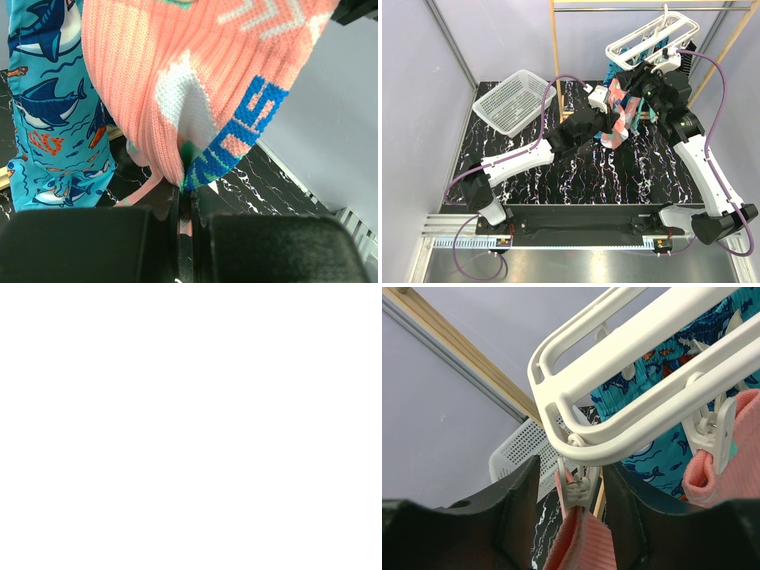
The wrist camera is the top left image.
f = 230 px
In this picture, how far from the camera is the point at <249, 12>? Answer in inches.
3 in
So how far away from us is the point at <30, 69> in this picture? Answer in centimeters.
17 cm
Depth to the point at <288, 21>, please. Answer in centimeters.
7 cm
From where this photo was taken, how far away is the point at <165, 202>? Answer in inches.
3 in
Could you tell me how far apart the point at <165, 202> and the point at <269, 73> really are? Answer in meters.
0.06 m
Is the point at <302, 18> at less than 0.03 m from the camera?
no
